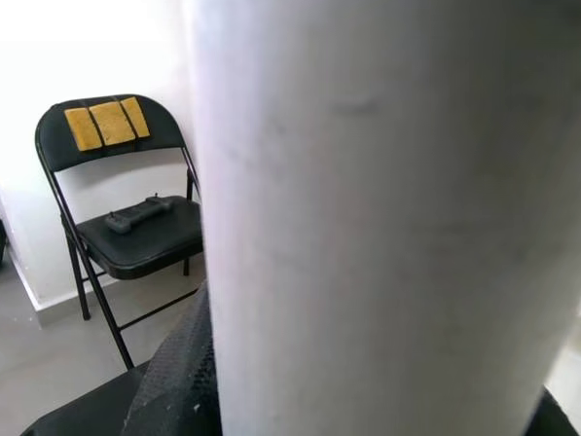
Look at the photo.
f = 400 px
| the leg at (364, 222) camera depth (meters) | 0.052 |
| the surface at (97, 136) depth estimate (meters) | 0.982 |
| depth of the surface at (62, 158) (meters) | 0.939 |
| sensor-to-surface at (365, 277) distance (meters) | 0.055 |
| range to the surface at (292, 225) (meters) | 0.055 |
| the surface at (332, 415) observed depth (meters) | 0.064 |
